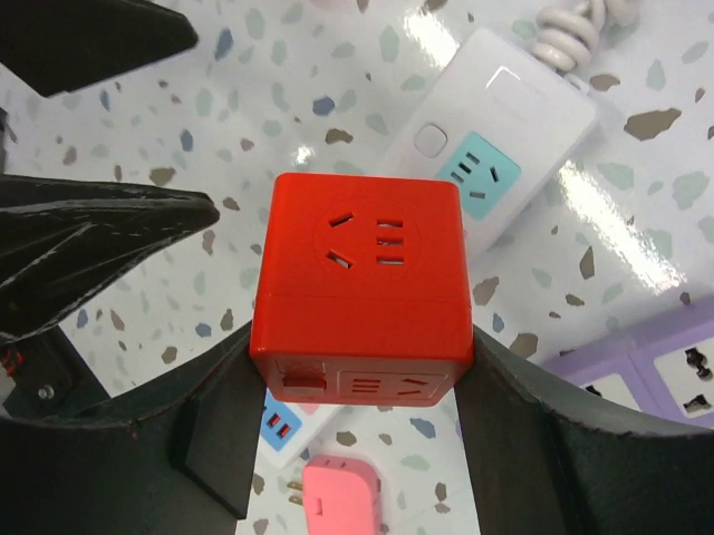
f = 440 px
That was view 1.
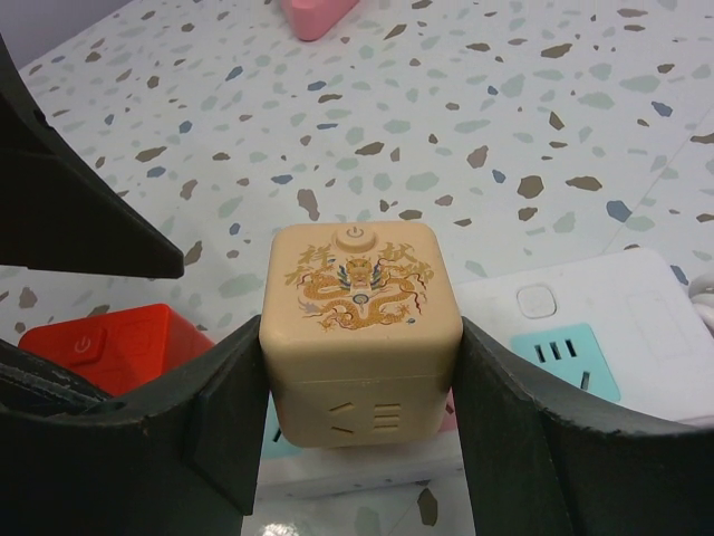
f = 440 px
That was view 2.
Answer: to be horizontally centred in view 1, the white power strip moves left.
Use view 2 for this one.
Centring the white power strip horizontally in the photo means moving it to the left.
